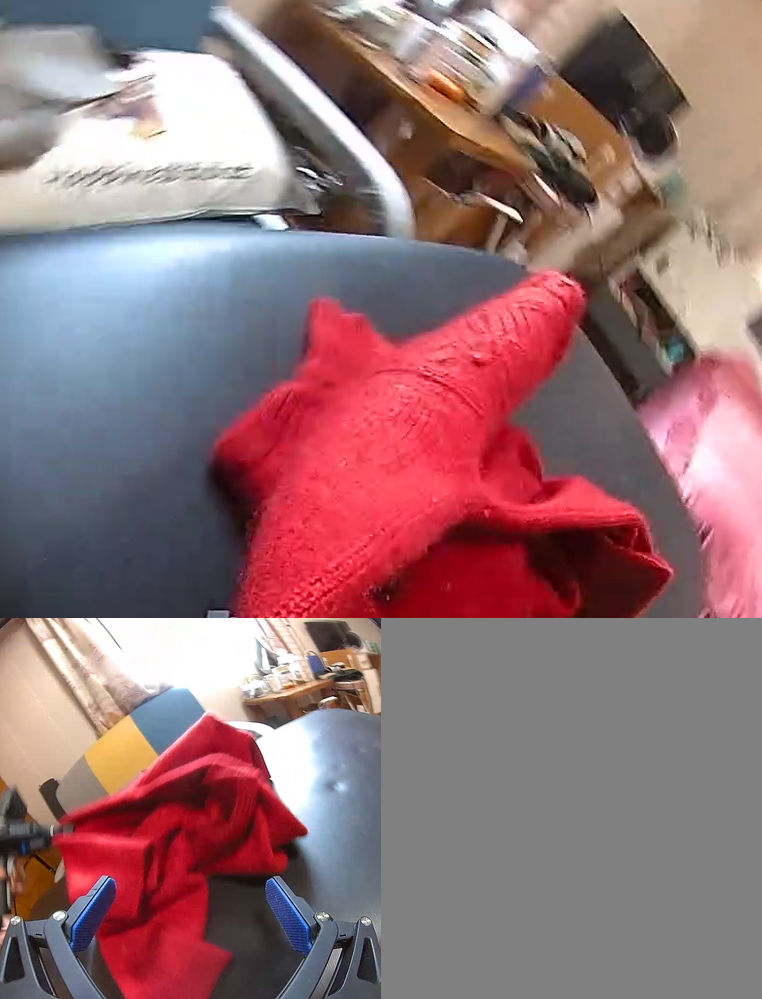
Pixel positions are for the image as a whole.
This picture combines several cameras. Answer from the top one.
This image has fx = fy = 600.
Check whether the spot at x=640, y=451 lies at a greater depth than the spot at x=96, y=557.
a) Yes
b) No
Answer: a
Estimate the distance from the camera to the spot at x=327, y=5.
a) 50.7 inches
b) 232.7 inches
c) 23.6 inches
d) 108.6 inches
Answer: a
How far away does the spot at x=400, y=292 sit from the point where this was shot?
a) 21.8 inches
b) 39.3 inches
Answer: a
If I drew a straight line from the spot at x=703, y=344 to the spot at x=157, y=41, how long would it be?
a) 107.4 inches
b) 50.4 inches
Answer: a
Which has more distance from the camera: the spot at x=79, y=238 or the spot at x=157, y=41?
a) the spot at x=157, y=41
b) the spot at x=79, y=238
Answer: a
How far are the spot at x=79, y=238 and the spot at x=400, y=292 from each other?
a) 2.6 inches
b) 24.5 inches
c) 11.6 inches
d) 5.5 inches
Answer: c
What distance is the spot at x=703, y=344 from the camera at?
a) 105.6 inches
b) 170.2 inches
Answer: a
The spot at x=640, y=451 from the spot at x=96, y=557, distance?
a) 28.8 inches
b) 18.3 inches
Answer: a
